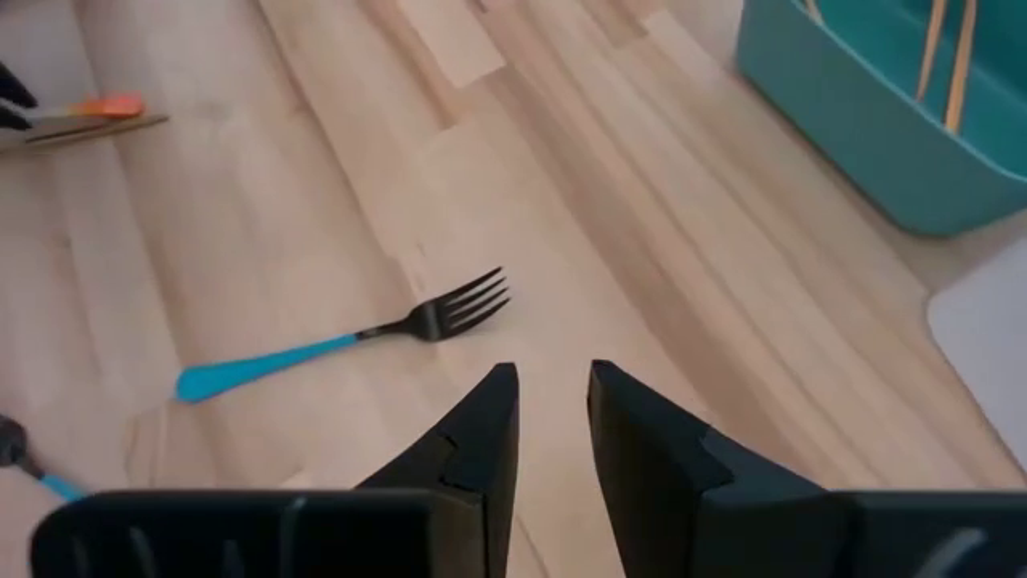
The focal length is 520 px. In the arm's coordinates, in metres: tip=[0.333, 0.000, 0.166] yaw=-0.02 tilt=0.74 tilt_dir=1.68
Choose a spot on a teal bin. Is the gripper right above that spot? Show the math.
Teal bin: pixel (836, 71)
Spot straight below the gripper: (569, 449)
Offset right in the picture ≈ 0.146 m
Offset up in the picture ≈ 0.181 m
Picture right, in the arm's axes = (cos(yaw), sin(yaw)) = (cos(-0.02), sin(-0.02)) = (1.000, -0.020)
Picture up, in the arm's axes = (-sin(yaw), cos(yaw)) = (0.020, 1.000)
Move = offset right × picture right + offset up × picture up = 0.146 × (1.000, -0.020) + 0.181 × (0.020, 1.000) = (0.150, 0.178) m
Target = tip + move = (0.333, 0.000) + (0.150, 0.178) = (0.483, 0.178) m
Length of the move = √(0.150² + 0.178²) = 0.233 m
Lined up (within 0.02 m)? 0.233 ≥ 0.02, so no
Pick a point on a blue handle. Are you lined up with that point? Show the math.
Blue handle: pixel (204, 382)
Spot straight below the gripper: (569, 449)
Offset right in the picture ≈ -0.208 m
Offset up in the picture ≈ 0.038 m
Picture right, in the arm's axes = (cos(yaw), sin(yaw)) = (cos(-0.02), sin(-0.02)) = (1.000, -0.020)
Picture up, in the arm's axes = (-sin(yaw), cos(yaw)) = (0.020, 1.000)
Move = offset right × picture right + offset up × picture up = -0.208 × (1.000, -0.020) + 0.038 × (0.020, 1.000) = (-0.207, 0.042) m
Target = tip + move = (0.333, 0.000) + (-0.207, 0.042) = (0.126, 0.042) m
Length of the move = √((-0.207)² + 0.042²) = 0.211 m
Lined up (within 0.02 m)? 0.211 ≥ 0.02, so no
